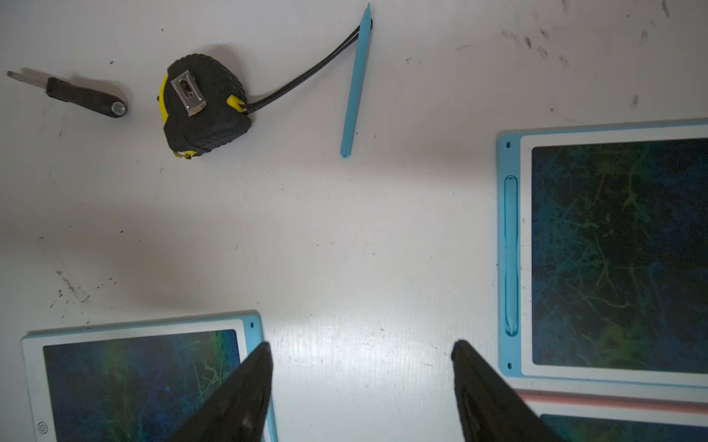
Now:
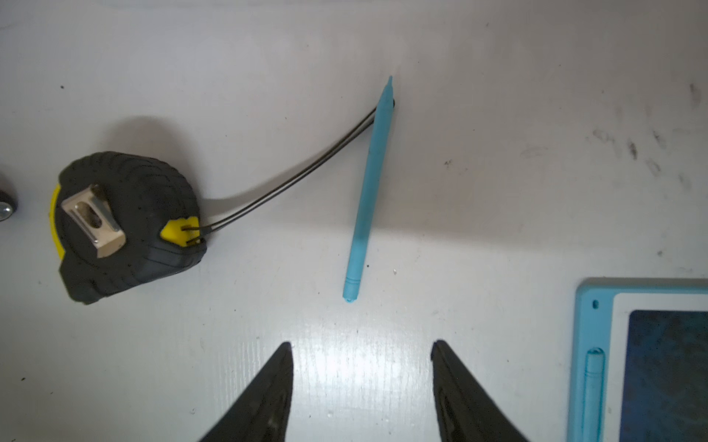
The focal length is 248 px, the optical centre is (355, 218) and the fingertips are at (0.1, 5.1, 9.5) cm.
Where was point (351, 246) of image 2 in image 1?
[345, 120]
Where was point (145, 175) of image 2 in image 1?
[218, 65]
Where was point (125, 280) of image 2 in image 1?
[204, 131]
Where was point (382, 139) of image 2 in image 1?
[365, 45]
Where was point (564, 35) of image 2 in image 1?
out of view
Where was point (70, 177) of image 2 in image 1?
[174, 68]
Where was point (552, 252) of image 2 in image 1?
[478, 114]
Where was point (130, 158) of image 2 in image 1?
[210, 55]
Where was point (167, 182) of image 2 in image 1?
[230, 73]
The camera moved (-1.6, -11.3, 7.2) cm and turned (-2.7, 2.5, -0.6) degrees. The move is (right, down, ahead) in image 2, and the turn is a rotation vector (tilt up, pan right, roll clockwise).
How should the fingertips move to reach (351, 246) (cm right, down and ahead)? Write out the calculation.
Match in image 1: (345, 120)
Lens distortion: small, but non-square pixels can throw off triangulation
Estimated depth: about 14.8 cm
Right of the camera = (x - centre x) * depth / focal length = (351 - 355) * 14.8 / 248 = -0.2 cm
Down from the camera = (y - centre y) * depth / focal length = (246 - 218) * 14.8 / 248 = 1.7 cm
Offset = (right, down, depth) - fingertips = (-0.2, 1.7, 14.8) - (0.1, 5.1, 9.5) = (-0.3, -3.4, 5.3) cm
Between the fingers? no
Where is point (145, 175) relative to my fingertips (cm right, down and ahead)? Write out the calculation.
Match in image 1: (218, 65)
Lens distortion: small, but non-square pixels can throw off triangulation
Estimated depth: about 12.9 cm
Right of the camera: about -11.0 cm
Down from the camera: about -2.1 cm
Offset = (right, down, depth) - fingertips = (-11.0, -2.1, 12.9) - (0.1, 5.1, 9.5) = (-11.1, -7.2, 3.4) cm
Between the fingers? no
